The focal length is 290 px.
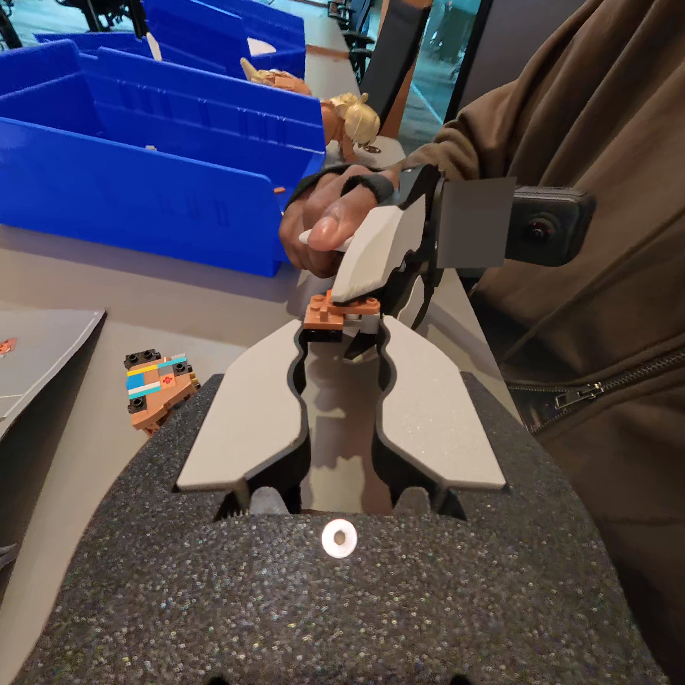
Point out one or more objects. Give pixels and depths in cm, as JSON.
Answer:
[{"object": "round-ended brown plate", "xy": [361, 304], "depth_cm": 12.5}, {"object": "larger brown lego build", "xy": [159, 389], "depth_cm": 17.0}, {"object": "grey instruction booklet", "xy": [40, 371], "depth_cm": 17.6}]

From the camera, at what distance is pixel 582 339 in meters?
0.213

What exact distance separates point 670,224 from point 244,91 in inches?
15.88

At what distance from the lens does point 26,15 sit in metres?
2.963

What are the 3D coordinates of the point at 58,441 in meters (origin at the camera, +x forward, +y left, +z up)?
(0.175, 0.173, -0.060)

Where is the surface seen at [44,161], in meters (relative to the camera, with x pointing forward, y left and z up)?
(0.211, 0.219, 0.133)

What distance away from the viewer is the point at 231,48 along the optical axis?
1.949 feet

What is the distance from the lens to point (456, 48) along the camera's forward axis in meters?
3.527

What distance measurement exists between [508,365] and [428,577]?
26.8 centimetres

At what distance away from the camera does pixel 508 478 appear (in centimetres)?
6.3

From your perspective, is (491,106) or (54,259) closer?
(54,259)

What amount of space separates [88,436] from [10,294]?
0.155m

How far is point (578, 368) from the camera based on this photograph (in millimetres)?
215

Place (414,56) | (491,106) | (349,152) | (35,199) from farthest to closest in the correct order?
(414,56) → (349,152) → (491,106) → (35,199)

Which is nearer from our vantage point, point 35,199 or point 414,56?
point 35,199

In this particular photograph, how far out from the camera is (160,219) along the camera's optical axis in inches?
9.57

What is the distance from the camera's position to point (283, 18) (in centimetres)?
68.9

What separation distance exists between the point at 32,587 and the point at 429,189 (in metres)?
0.287
